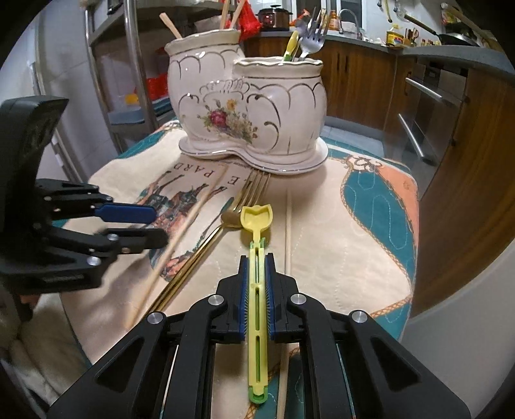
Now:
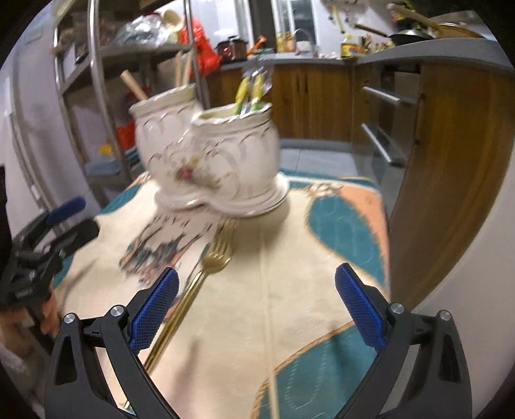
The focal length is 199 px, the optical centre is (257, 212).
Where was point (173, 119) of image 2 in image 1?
[213, 59]
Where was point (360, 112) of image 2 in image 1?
[398, 102]
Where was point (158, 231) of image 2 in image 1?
[177, 179]
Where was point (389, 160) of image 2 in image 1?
[422, 155]
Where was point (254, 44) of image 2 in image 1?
[297, 17]
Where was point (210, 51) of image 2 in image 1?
[252, 15]
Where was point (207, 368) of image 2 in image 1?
hidden
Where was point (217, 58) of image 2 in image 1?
[258, 24]
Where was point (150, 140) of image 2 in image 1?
[184, 79]
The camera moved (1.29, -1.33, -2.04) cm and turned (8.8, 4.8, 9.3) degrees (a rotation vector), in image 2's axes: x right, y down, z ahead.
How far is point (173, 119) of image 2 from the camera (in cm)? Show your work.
Match in image 1: (213, 59)
Lens distortion: too large to triangulate
Estimated depth ≈ 17.3 cm
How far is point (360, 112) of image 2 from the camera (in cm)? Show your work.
Match in image 1: (398, 102)
Lens distortion: too large to triangulate
Estimated depth ≈ 104.1 cm
